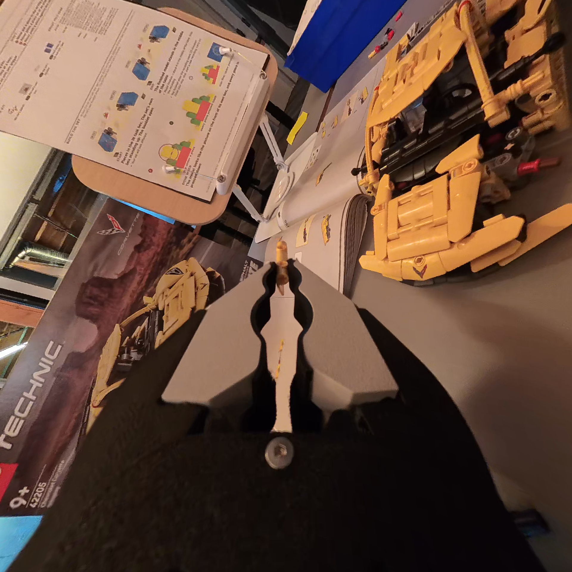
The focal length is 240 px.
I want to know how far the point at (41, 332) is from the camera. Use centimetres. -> 29.0 centimetres.
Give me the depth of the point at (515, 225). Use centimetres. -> 11.3 centimetres.
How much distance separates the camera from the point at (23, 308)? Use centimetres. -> 182.5 centimetres.
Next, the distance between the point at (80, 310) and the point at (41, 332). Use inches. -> 1.7 inches.
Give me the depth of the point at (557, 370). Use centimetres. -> 10.8 centimetres.
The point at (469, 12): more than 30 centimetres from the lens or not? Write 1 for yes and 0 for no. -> 0
